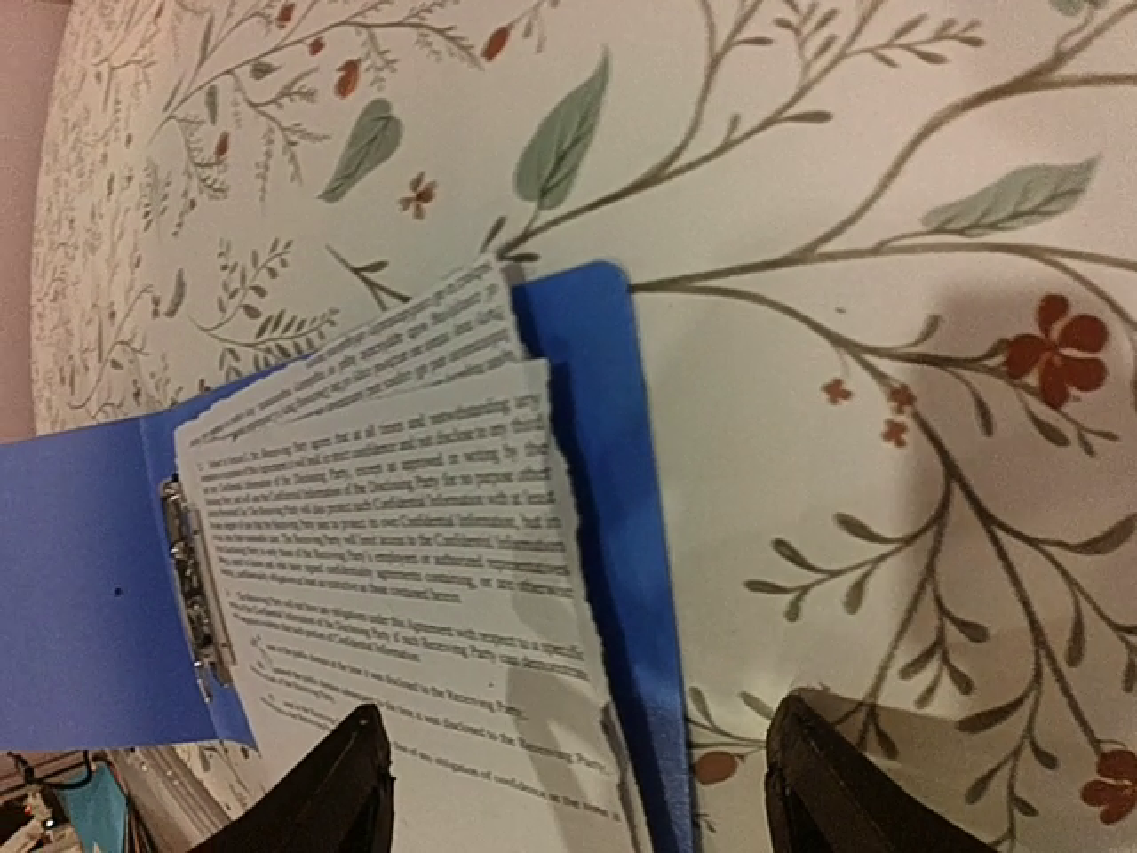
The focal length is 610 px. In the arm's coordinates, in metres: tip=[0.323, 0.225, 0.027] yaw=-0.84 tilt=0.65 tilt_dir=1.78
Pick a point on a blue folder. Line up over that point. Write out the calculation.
Blue folder: at (96, 667)
Spot straight below the gripper: (634, 684)
Gap right in the picture ~ -0.251 m
Gap up in the picture ~ -0.070 m (as if seen from straight overhead; perspective puts the point's pixel above the landing spot)
Picture right, in the arm's axes = (cos(yaw), sin(yaw)) = (cos(-0.84), sin(-0.84)) = (0.667, -0.745)
Picture up, in the arm's axes = (-sin(yaw), cos(yaw)) = (0.745, 0.667)
Move = gap right * picture right + gap up * picture up = -0.251 * (0.667, -0.745) + (-0.070) * (0.745, 0.667) = (-0.220, 0.140) m
Goal = tip + move = (0.323, 0.225) + (-0.220, 0.140) = (0.103, 0.365) m
Length of the move = sqrt((-0.220)**2 + 0.140**2) = 0.261 m
Lined up before moving (within 0.02 m)? 0.261 >= 0.02, so no
